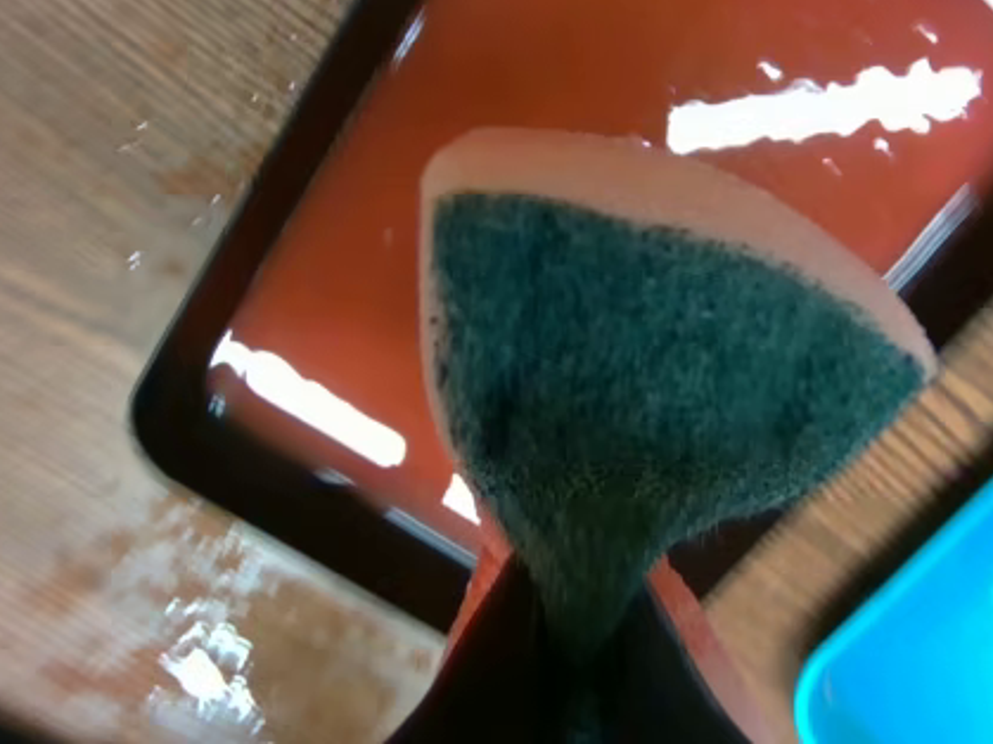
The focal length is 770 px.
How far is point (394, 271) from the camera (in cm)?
25.5
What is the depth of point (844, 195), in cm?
24.0
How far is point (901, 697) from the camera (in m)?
0.310
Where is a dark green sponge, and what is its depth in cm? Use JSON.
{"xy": [669, 380], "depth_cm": 7.4}
